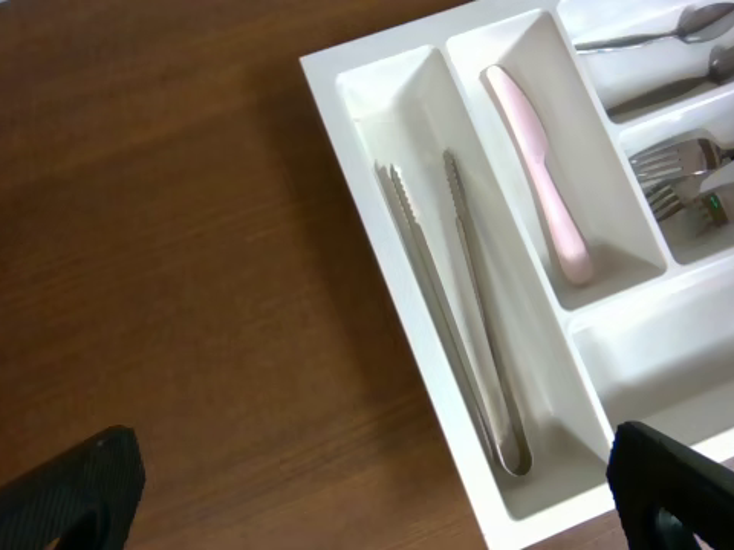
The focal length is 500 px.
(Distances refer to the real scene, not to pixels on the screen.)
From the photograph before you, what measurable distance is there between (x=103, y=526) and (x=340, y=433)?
0.875 feet

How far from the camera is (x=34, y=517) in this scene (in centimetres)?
6.8

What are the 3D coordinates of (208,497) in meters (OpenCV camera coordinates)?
(-0.106, 0.150, 0.335)

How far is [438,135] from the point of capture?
1.196ft

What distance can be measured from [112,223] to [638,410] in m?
0.399

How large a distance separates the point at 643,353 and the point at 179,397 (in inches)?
12.91

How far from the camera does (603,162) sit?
33.3 cm

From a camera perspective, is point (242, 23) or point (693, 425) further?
point (242, 23)

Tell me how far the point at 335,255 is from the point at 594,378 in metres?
0.203

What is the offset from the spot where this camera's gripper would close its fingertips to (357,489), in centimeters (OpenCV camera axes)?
(-0.8, 11.2, 24.1)

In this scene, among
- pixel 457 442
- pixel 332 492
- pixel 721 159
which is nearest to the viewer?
pixel 457 442

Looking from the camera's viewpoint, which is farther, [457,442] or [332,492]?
[332,492]

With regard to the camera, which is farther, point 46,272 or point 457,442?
point 46,272

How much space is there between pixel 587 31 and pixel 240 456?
408 millimetres

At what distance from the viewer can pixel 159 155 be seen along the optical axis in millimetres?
370

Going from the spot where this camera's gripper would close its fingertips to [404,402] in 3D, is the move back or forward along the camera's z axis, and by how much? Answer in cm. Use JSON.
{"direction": "forward", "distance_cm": 25.0}

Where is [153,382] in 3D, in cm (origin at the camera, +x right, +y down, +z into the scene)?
(-14.7, 7.5, 34.6)

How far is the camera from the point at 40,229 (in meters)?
0.361

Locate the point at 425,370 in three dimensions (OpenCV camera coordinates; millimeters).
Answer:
(36, 58, 299)

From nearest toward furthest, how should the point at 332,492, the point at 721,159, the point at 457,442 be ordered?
the point at 457,442
the point at 332,492
the point at 721,159

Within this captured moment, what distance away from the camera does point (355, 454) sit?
1.114 ft

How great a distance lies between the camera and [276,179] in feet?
1.208

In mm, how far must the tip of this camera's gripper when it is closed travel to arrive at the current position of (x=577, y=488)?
254

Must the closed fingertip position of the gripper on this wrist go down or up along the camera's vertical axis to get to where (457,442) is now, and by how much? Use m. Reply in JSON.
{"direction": "down", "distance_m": 0.065}

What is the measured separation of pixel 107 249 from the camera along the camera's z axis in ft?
1.180

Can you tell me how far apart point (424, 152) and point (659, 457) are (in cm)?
31.3

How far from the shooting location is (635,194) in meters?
0.317
